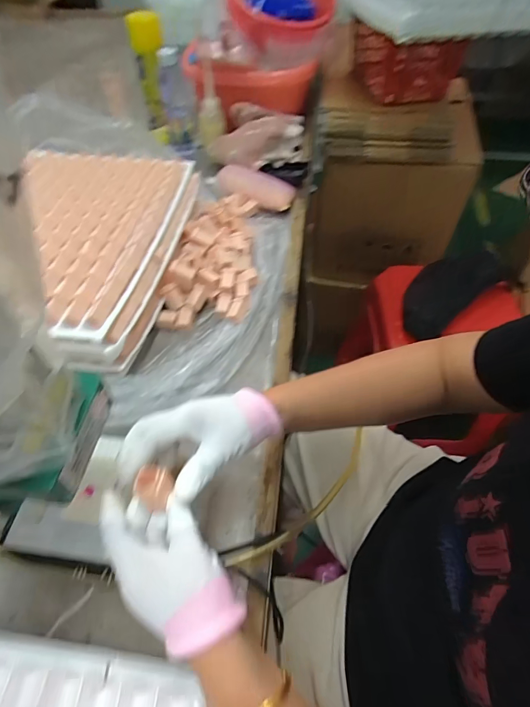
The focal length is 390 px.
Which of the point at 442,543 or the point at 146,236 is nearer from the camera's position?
the point at 442,543

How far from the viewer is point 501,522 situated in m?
0.259

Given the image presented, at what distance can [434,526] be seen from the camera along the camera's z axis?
1.074 feet

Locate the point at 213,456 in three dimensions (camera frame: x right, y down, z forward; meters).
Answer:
(-0.046, 0.090, 0.327)

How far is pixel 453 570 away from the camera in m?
0.286

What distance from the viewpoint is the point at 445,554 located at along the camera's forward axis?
29.6 centimetres

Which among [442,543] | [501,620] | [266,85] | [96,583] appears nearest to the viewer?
[501,620]

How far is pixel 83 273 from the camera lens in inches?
20.00

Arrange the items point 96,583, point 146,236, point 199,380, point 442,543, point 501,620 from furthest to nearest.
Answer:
point 146,236, point 199,380, point 96,583, point 442,543, point 501,620

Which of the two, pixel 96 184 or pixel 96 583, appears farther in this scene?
pixel 96 184

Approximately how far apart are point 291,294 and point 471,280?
1.456ft

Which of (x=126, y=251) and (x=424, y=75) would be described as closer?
(x=126, y=251)

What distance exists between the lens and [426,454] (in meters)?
0.547

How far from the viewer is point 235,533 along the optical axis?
40.1cm

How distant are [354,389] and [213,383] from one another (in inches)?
7.76

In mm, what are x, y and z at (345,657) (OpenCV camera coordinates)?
(84, 324, 390)

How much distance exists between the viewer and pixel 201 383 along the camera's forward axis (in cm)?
50.3

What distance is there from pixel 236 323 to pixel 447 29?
561mm

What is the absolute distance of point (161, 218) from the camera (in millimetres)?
589

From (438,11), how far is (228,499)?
75.3 cm

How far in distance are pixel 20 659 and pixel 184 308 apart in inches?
17.07

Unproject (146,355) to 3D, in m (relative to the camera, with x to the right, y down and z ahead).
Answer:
(-0.172, 0.005, 0.557)
